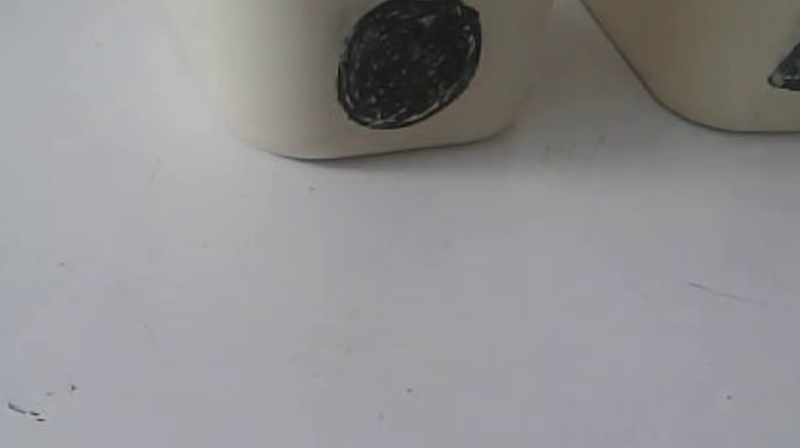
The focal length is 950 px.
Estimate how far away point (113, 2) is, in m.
0.58
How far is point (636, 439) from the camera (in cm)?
35.9
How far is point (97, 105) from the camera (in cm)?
49.4
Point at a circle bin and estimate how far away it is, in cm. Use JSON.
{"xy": [366, 18], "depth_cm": 43.5}
